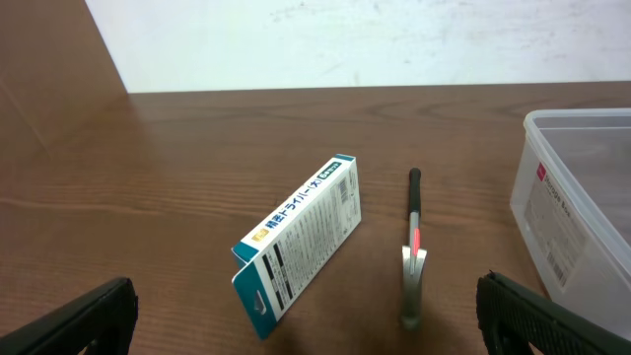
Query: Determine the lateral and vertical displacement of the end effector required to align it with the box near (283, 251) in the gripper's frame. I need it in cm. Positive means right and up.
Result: -2.4, -7.7
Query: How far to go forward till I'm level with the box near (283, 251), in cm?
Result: 11.2
